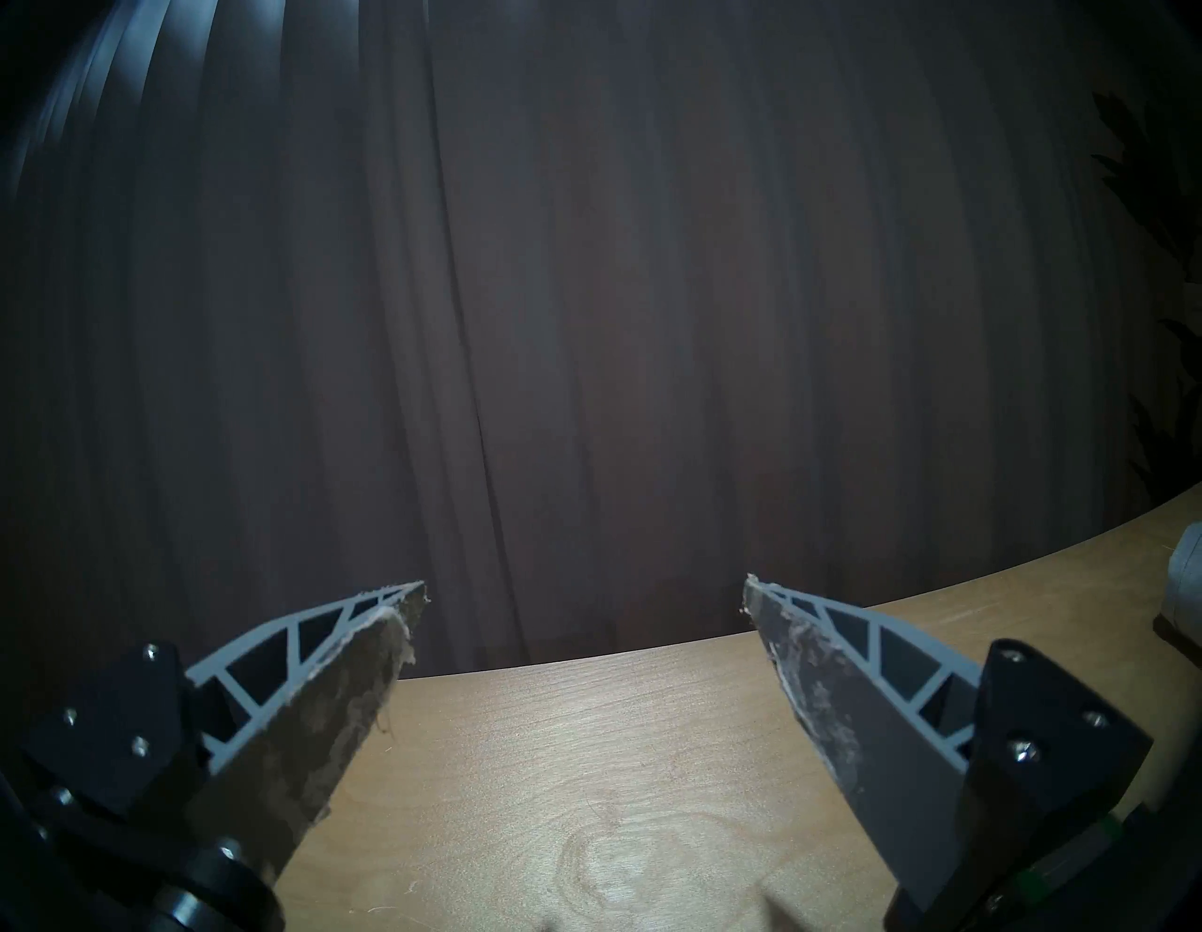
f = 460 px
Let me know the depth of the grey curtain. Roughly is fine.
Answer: 84 centimetres.
